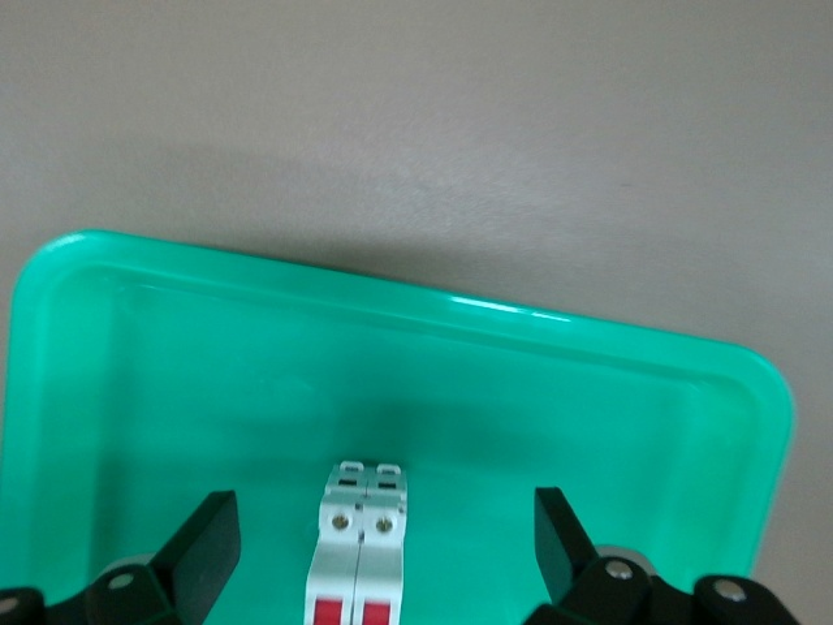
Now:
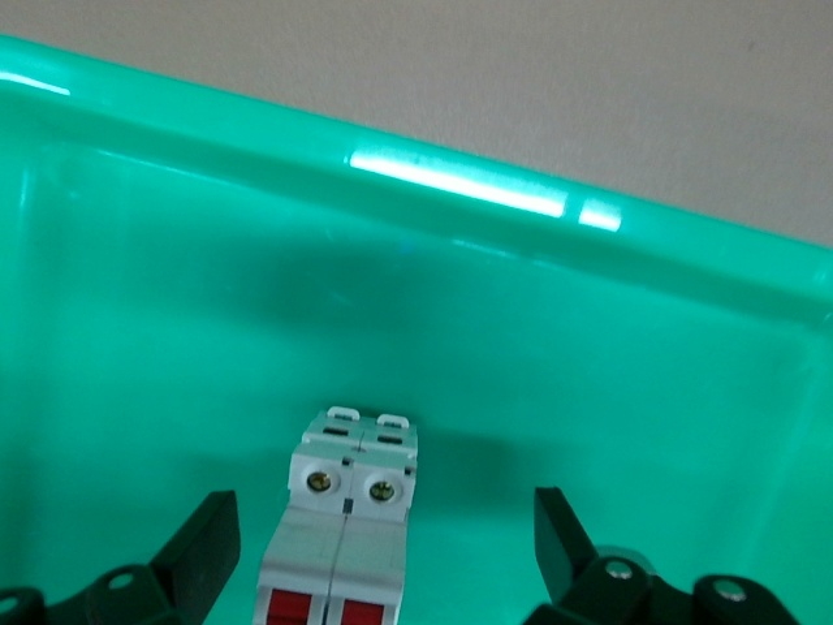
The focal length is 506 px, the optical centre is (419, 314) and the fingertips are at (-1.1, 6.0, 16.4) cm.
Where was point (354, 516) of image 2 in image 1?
[365, 543]
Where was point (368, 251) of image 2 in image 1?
[363, 347]
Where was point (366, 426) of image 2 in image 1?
[369, 475]
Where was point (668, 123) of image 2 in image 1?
[572, 241]
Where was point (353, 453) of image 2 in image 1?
[362, 499]
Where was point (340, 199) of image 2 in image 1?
[340, 314]
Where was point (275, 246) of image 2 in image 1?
[293, 348]
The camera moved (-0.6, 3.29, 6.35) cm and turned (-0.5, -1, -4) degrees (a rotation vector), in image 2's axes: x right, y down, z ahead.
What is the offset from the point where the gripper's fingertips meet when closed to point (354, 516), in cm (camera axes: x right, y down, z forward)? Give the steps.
Match in image 1: (365, 543)
Lens distortion: small, but the shift is too small to rely on once the turn is undone
Depth by eye ≈ 14.2 cm
Right of the camera = (x - centre x) · depth / focal length = (354 - 419) · 14.2 / 506 = -1.8 cm
Down from the camera = (y - centre y) · depth / focal length = (516 - 314) · 14.2 / 506 = 5.7 cm
Offset = (right, down, depth) - fingertips = (-1.8, 5.7, 14.2) - (-1.1, 6.0, 16.4) = (-0.7, -0.3, -2.2) cm
Between the fingers? yes
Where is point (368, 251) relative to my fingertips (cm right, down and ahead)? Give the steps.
Match in image 1: (363, 347)
Lens distortion: small
With the camera's turn undone = (363, 347) rotated by (0.5, 1, 4) degrees = (370, 339)
Disparity in y = 339 - 251 = 88 px
Pixels from centre = 339 - 314 = 25 px
Depth = (focal length · move down - pixels from centre · move ahead) / disparity = (506 · 3.29 - 25 · 6.35) / 88 = (1664.74 - 158.75) / 88 = 1505.99 / 88 = 17.1 cm
Right of the camera = (x - centre x) · depth / focal length = (368 - 419) · 17.1 / 506 = -1.7 cm
Down from the camera = (y - centre y) · depth / focal length = (251 - 314) · 17.1 / 506 = -2.1 cm
Offset = (right, down, depth) - fingertips = (-1.7, -2.1, 17.1) - (-1.1, 6.0, 16.4) = (-0.6, -8.1, 0.7) cm
Between the fingers? no
